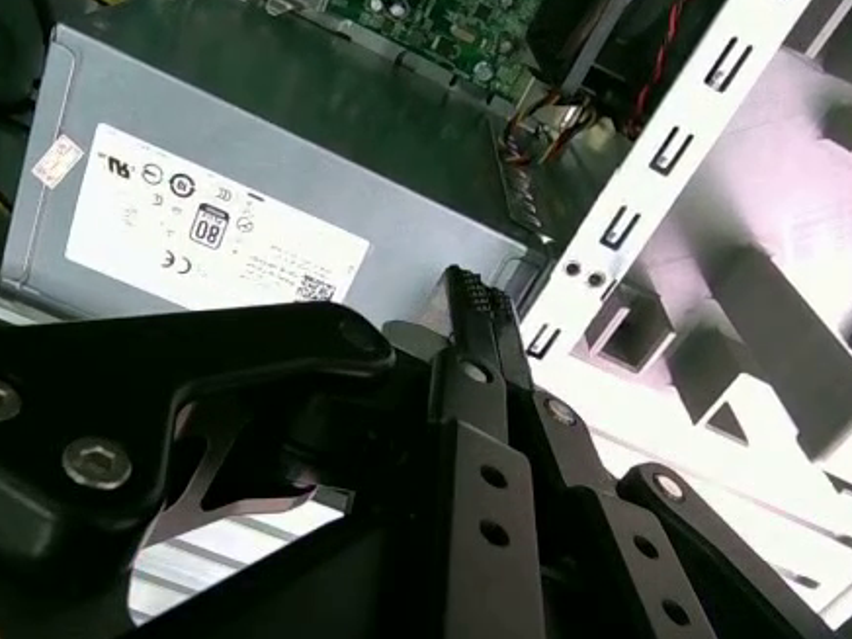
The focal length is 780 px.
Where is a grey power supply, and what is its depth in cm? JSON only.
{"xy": [225, 157], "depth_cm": 20.4}
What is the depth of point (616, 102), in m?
0.194
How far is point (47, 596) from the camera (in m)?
0.071
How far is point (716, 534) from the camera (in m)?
0.109
